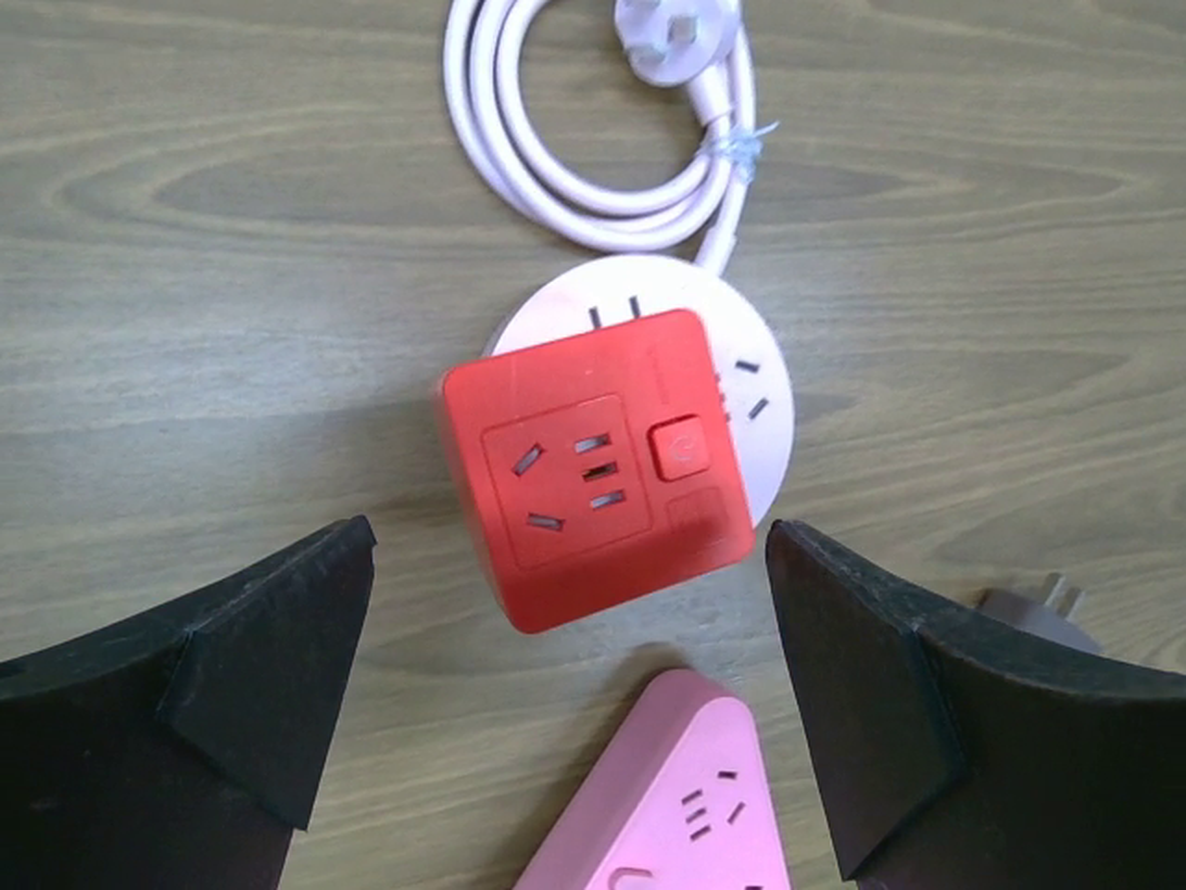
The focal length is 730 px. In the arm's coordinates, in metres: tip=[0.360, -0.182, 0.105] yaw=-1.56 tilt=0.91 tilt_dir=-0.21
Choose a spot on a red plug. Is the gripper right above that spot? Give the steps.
Red plug: at (590, 445)
Going straight down, the gripper lands at: (566, 532)
Offset right in the picture ≈ 0.005 m
Offset up in the picture ≈ 0.018 m
Picture right, in the arm's axes = (cos(yaw), sin(yaw)) = (cos(-1.56), sin(-1.56)) = (0.011, -1.000)
Picture up, in the arm's axes = (-sin(yaw), cos(yaw)) = (1.000, 0.011)
Move = offset right × picture right + offset up × picture up = 0.005 × (0.011, -1.000) + 0.018 × (1.000, 0.011) = (0.018, -0.005) m
Goal = tip + move = (0.360, -0.182) + (0.018, -0.005) = (0.378, -0.187) m
Distance to move = √(0.018² + (-0.005)²) = 0.019 m
Lined up (within 0.02 m)? 0.019 < 0.02, so yes
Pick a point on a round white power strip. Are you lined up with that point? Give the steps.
Round white power strip: at (632, 286)
Going straight down, the gripper lands at: (566, 532)
Offset right in the picture ≈ 0.033 m
Offset up in the picture ≈ 0.066 m
Picture right, in the arm's axes = (cos(yaw), sin(yaw)) = (cos(-1.56), sin(-1.56)) = (0.011, -1.000)
Picture up, in the arm's axes = (-sin(yaw), cos(yaw)) = (1.000, 0.011)
Move = offset right × picture right + offset up × picture up = 0.033 × (0.011, -1.000) + 0.066 × (1.000, 0.011) = (0.066, -0.032) m
Goal = tip + move = (0.360, -0.182) + (0.066, -0.032) = (0.426, -0.214) m
Distance to move = √(0.066² + (-0.032)²) = 0.073 m
Lined up (within 0.02 m)? 0.073 ≥ 0.02, so no
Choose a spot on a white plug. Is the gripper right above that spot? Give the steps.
White plug: at (673, 38)
Going straight down, the gripper lands at: (566, 532)
Offset right in the picture ≈ 0.047 m
Offset up in the picture ≈ 0.142 m
Picture right, in the arm's axes = (cos(yaw), sin(yaw)) = (cos(-1.56), sin(-1.56)) = (0.011, -1.000)
Picture up, in the arm's axes = (-sin(yaw), cos(yaw)) = (1.000, 0.011)
Move = offset right × picture right + offset up × picture up = 0.047 × (0.011, -1.000) + 0.142 × (1.000, 0.011) = (0.143, -0.045) m
Goal = tip + move = (0.360, -0.182) + (0.143, -0.045) = (0.503, -0.227) m
Distance to move = √(0.143² + (-0.045)²) = 0.150 m
Lined up (within 0.02 m)? 0.150 ≥ 0.02, so no
